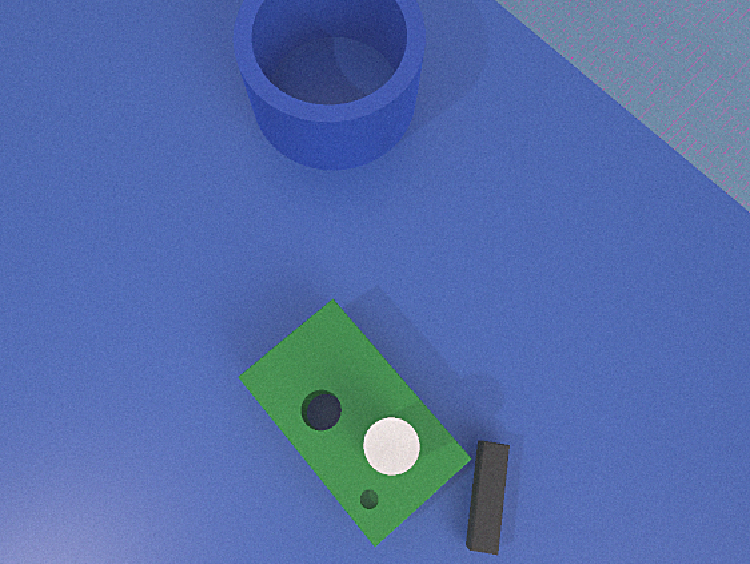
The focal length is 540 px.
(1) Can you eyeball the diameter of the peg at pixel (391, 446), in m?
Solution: ~0.022 m
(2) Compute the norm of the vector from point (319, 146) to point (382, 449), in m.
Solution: ~0.156 m
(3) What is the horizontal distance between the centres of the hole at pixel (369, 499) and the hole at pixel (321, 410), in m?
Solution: ~0.045 m
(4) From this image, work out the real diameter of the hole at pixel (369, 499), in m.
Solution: ~0.008 m
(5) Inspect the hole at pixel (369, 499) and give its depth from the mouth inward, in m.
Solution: ~0.005 m
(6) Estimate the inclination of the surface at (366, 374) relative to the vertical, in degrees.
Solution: ~90 deg
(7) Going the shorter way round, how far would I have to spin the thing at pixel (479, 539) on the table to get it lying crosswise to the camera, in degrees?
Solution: ~81 deg
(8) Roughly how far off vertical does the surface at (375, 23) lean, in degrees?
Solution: ~0 deg
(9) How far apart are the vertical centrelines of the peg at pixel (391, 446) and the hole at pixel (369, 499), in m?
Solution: ~0.025 m
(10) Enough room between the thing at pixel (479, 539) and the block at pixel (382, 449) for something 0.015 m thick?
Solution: no
